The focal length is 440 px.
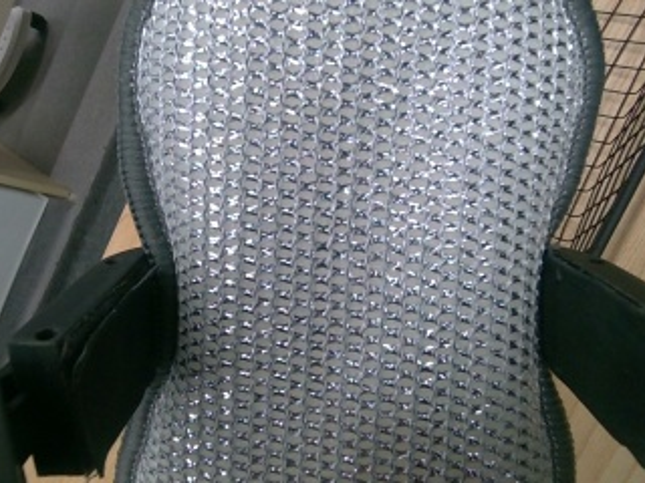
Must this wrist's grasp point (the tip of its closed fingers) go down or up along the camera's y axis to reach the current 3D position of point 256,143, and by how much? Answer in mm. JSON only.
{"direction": "up", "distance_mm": 25}

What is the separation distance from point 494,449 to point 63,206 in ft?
4.608

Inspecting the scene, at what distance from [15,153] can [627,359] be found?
174.1 centimetres

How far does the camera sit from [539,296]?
0.282 feet

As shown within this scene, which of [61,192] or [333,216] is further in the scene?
[61,192]

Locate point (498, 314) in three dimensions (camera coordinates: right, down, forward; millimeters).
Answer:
(33, 14, 84)

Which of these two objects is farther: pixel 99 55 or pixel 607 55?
pixel 99 55

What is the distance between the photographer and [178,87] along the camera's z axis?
2.97 inches

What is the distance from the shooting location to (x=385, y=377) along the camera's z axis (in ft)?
0.270

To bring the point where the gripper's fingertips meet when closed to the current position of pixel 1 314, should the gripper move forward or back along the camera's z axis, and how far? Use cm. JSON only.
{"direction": "forward", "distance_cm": 111.0}

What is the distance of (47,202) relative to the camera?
1.192m

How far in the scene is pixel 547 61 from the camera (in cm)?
7.9

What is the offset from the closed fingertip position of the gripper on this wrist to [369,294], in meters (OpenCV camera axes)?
(0.005, 0.002, -0.032)

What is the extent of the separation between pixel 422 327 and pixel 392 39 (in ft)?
0.171

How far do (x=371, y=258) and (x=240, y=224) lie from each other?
0.081 feet

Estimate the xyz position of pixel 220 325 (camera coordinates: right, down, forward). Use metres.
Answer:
(-0.019, 0.016, 0.080)

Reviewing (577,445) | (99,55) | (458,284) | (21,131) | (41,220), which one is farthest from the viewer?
(21,131)

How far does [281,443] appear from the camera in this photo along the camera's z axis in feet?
0.270

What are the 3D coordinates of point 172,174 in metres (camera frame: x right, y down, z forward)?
(-0.027, -0.012, 0.078)

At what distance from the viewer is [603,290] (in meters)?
0.074

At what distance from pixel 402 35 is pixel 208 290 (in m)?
0.058

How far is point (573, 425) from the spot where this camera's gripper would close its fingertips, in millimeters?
176

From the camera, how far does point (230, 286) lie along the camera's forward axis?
0.080 m

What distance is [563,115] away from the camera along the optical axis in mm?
81

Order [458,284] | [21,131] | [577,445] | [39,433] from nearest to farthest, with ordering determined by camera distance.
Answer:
1. [39,433]
2. [458,284]
3. [577,445]
4. [21,131]

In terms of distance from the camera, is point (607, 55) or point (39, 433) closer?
point (39, 433)
